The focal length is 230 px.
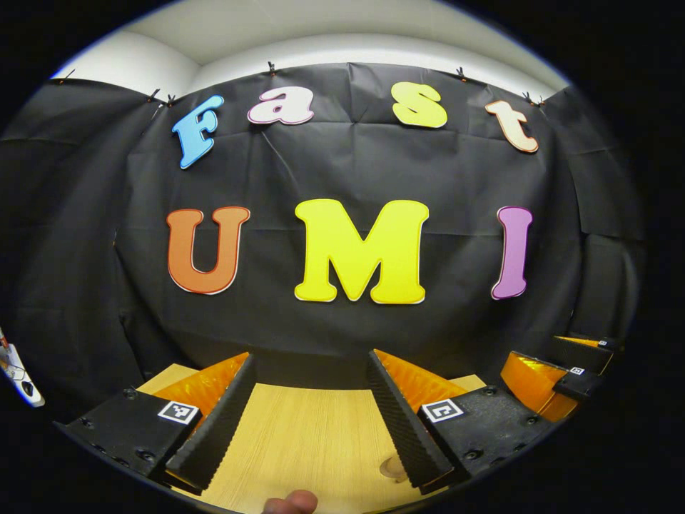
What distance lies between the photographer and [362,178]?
38.1 centimetres

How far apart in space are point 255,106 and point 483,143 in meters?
0.51

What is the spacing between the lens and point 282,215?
15.35 inches

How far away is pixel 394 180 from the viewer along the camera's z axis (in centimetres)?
38.1

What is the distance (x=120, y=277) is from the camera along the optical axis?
37.5cm

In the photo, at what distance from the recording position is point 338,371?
0.43 metres

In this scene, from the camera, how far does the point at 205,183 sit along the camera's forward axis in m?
0.39

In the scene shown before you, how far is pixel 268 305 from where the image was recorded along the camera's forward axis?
39.6cm

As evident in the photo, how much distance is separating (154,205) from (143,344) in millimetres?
450

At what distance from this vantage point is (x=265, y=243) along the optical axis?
392 mm

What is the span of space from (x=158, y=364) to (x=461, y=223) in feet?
2.86

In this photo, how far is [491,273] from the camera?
402 mm

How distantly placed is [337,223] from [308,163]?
138 mm

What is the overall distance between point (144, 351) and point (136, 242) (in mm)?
374

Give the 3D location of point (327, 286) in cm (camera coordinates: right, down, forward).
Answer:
(-2.5, 5.9, 39.3)

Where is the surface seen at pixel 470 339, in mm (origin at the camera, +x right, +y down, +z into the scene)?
(295, 206, 427)

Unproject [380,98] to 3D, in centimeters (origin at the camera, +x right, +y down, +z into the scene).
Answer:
(9.4, -37.7, 36.9)

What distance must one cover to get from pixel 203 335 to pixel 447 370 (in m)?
0.58
